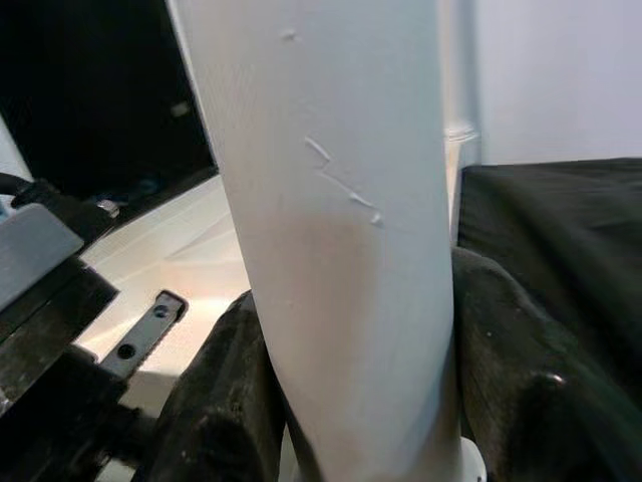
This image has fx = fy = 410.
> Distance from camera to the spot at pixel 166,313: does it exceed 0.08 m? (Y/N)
Y
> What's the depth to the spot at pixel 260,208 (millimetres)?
59
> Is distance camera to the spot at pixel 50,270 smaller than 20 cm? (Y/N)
Y
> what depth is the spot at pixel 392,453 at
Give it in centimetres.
6.6
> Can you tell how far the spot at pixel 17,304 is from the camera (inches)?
3.2
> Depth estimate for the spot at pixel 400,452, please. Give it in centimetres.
6.6
